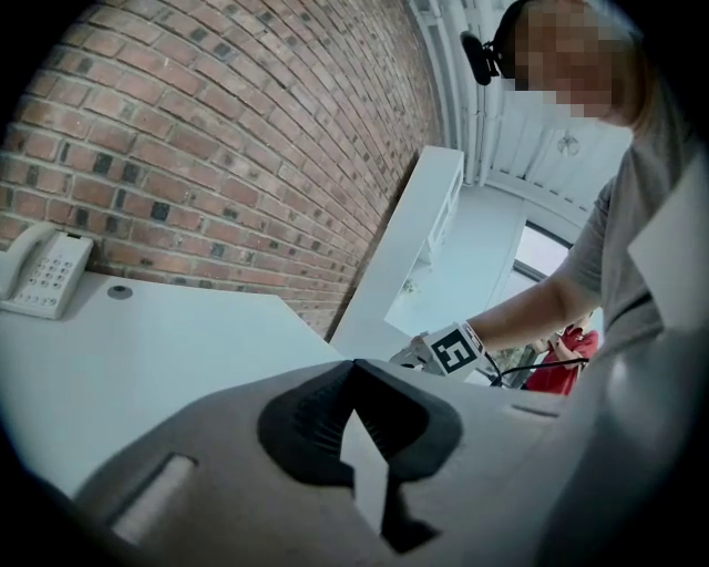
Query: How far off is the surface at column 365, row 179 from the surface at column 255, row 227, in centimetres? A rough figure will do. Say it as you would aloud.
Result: Fifty-five centimetres
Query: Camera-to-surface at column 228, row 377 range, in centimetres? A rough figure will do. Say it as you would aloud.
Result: Twenty-one centimetres
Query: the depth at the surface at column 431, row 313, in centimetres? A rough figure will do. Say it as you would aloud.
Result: One hundred ninety-three centimetres
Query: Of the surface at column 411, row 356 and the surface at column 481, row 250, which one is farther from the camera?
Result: The surface at column 481, row 250
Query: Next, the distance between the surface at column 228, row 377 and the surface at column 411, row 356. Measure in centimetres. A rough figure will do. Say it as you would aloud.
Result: Thirty-two centimetres
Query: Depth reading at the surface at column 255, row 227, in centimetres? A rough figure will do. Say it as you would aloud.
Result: Forty-six centimetres
